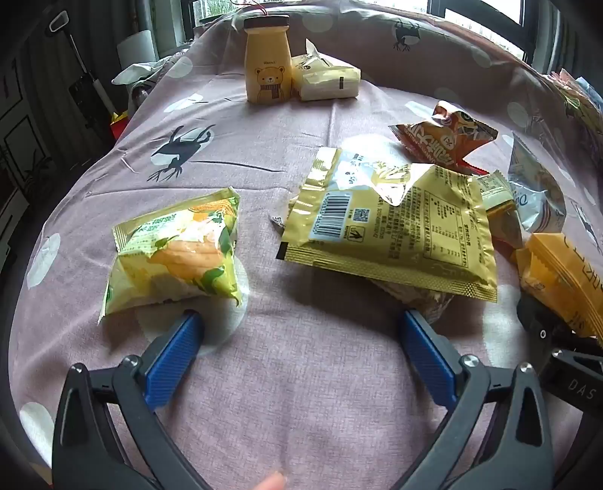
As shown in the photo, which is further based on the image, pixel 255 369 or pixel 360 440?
pixel 255 369

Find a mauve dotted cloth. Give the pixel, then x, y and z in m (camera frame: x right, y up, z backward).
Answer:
(301,395), at (0.000, -0.063, -0.083)

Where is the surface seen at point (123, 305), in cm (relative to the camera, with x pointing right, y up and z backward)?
(-9.2, -3.0, -8.9)

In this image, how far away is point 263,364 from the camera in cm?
9.2

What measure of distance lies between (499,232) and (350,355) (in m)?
0.142

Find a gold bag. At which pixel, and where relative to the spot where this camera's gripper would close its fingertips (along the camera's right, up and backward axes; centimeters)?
[389, 226], offset (4.1, 4.4, 2.8)

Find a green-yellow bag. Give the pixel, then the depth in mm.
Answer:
(177,257), 95 mm

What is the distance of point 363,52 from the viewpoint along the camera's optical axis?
345 millimetres

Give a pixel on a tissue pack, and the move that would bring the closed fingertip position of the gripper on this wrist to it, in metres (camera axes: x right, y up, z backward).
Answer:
[324, 76], offset (0.029, 0.262, -0.117)

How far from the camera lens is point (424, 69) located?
33.5 cm

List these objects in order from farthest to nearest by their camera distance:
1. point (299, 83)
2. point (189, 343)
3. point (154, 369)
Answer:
point (299, 83) > point (189, 343) > point (154, 369)

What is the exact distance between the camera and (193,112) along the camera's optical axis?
0.844ft

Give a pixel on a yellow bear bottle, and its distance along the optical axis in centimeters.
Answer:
(267, 59), 22.7 centimeters

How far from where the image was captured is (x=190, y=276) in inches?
3.73

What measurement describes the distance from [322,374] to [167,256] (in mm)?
88

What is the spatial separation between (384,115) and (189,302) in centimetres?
28.3

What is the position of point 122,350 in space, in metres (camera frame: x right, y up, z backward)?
(-0.097, -0.056, -0.087)

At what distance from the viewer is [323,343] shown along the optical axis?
98 millimetres

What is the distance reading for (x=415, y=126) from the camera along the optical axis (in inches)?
6.76

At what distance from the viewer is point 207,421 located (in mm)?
72

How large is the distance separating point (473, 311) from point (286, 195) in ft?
0.459

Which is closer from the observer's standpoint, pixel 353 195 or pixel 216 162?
pixel 353 195
